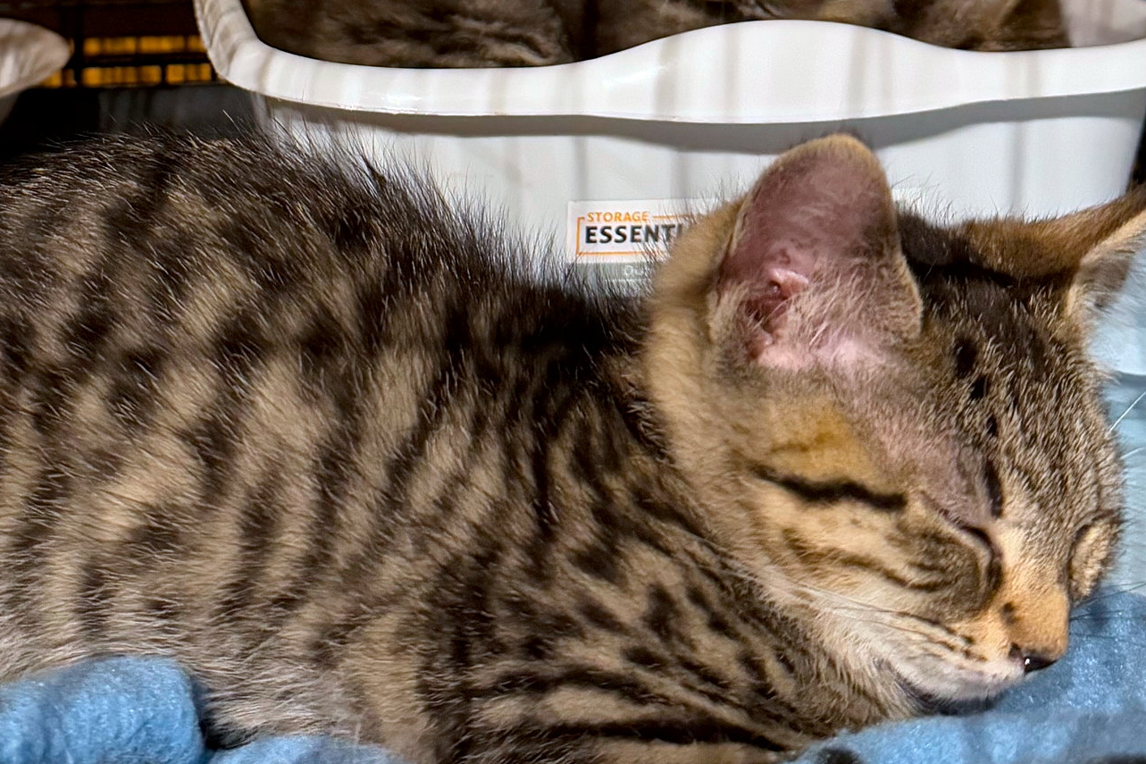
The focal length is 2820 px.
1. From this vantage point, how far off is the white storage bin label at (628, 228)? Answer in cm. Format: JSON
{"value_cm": 87.6}
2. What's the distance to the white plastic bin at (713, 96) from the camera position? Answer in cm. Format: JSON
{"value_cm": 84.4}
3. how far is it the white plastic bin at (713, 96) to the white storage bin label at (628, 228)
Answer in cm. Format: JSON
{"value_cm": 5.8}
